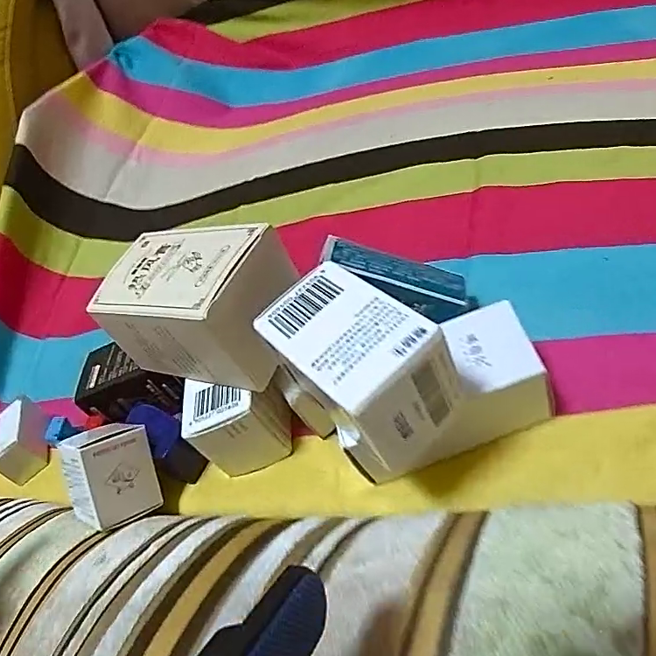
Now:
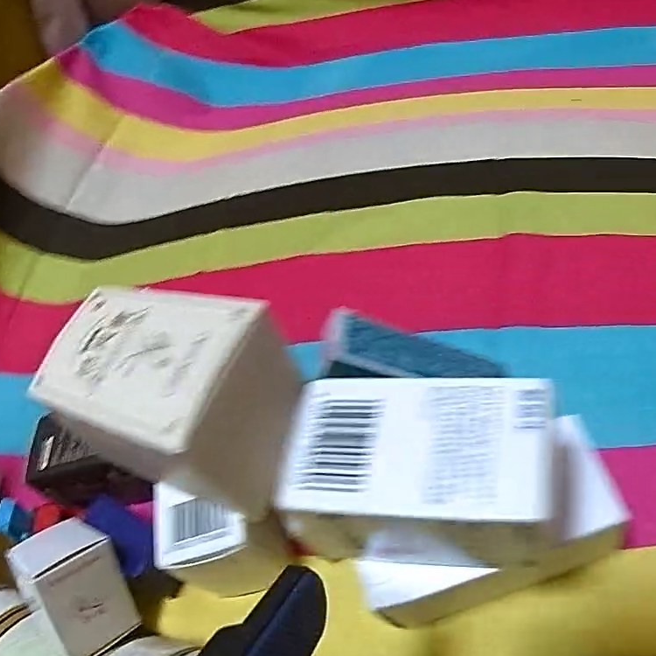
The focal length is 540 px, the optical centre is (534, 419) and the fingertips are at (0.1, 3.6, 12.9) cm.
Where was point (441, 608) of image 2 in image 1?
[402, 467]
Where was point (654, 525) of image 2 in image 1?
[583, 397]
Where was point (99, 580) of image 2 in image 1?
[132, 458]
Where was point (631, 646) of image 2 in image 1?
[556, 494]
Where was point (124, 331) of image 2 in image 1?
[165, 256]
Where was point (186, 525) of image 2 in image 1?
[207, 403]
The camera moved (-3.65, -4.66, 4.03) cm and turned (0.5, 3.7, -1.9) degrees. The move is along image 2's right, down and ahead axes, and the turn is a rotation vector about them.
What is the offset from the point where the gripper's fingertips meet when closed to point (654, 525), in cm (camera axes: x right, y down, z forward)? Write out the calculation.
In image 1: (583, 397)
Lens distortion: small
Without the rotation = (583, 397) rotated by (-0.5, -3.7, 1.9) degrees = (549, 403)
Disparity in y = 403 - 525 = -122 px
Pixels from centre = 403 - 419 = -16 px
Depth = (focal length * move down - pixels from centre * move ahead) / disparity = (540 * (-4.66) - (-16) * 4.03) / (-122) = (-2516.4 - (-64.48)) / (-122) = -2451.92 / (-122) = 20.1 cm
Right of the camera ≈ 4.7 cm
Down from the camera ≈ 4.1 cm
Offset = (right, down, depth) - fingertips = (4.7, 4.1, 20.1) - (0.1, 3.6, 12.9) = (4.6, 0.5, 7.2) cm
If I closed now, would that point be between the fingertips? no
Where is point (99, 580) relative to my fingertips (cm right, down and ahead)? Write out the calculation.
In image 1: (132, 458)
Lens distortion: too large to triangulate
Depth by eye ≈ 14.6 cm
Right of the camera ≈ -16.3 cm
Down from the camera ≈ 6.0 cm
Offset = (right, down, depth) - fingertips = (-16.3, 6.0, 14.6) - (0.1, 3.6, 12.9) = (-16.4, 2.4, 1.7) cm
If I closed now, would that point be between the fingertips? no
